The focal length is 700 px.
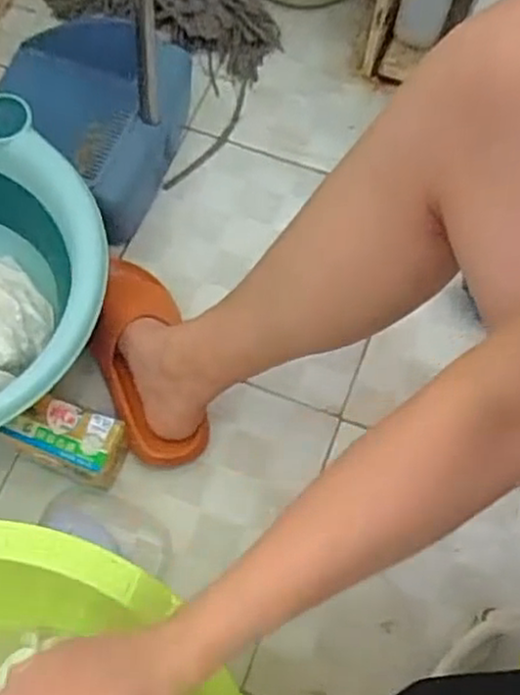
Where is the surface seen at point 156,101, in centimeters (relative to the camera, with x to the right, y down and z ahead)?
(-12.8, -28.1, 89.4)

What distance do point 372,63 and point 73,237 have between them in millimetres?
498

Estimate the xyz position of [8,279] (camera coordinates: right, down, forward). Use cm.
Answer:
(-25.7, -6.2, 71.4)

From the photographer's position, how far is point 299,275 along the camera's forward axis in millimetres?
529

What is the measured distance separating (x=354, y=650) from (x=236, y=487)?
0.653 ft

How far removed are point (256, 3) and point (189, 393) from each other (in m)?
0.575

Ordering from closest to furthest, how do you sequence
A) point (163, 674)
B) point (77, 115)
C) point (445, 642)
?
point (163, 674) < point (445, 642) < point (77, 115)

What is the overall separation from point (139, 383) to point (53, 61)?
0.472 metres

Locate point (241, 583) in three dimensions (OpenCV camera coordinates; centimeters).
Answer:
(-1.0, 13.5, 37.5)

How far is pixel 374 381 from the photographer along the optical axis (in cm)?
76.3

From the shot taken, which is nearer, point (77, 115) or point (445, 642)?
point (445, 642)

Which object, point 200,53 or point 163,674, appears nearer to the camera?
point 163,674

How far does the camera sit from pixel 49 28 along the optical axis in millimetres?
955

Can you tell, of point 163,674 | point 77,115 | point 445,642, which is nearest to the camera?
point 163,674

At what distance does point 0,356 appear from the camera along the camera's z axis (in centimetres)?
66.5

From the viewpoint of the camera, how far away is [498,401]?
35.8 cm

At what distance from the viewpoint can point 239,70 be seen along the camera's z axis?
967 millimetres

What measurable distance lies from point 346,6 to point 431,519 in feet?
2.701

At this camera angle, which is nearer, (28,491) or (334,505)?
(334,505)

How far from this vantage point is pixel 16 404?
60.6 cm

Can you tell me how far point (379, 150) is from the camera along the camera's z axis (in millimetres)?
466

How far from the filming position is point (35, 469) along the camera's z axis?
683 millimetres

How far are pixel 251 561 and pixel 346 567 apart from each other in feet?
0.175
